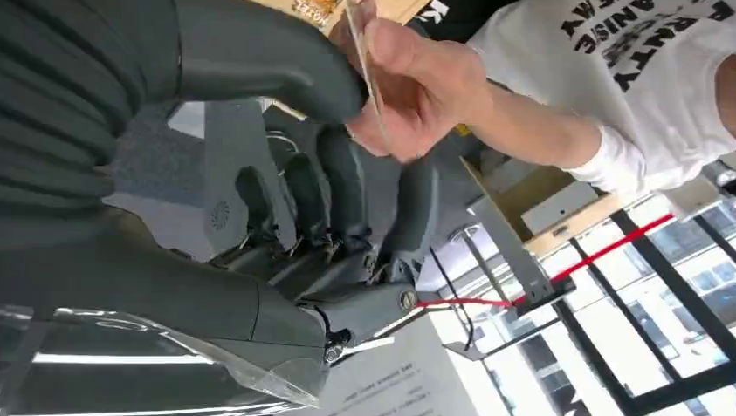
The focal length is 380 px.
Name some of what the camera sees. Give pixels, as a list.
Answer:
- card (365, 60)

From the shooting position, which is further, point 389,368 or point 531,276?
point 389,368

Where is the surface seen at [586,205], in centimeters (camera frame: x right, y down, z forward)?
(120.1, -1.4, 206.5)

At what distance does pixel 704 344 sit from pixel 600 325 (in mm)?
823

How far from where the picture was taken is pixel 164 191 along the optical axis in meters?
1.67

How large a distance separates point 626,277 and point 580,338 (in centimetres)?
80.2

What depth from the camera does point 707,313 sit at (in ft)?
11.43

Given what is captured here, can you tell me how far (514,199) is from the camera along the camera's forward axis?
241.1cm

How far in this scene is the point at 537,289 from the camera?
9.512 feet

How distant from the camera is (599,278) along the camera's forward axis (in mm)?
4014

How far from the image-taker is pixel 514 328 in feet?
14.26

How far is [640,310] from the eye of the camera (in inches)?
148.64

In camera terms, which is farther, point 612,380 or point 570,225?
point 612,380

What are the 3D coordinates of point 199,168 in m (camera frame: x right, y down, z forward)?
(-0.736, -0.172, 1.649)

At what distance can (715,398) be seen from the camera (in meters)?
3.38

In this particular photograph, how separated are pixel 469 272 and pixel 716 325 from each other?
2.24 meters

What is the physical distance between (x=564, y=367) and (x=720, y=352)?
132.2 cm

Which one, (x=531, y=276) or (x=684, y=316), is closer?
(x=531, y=276)
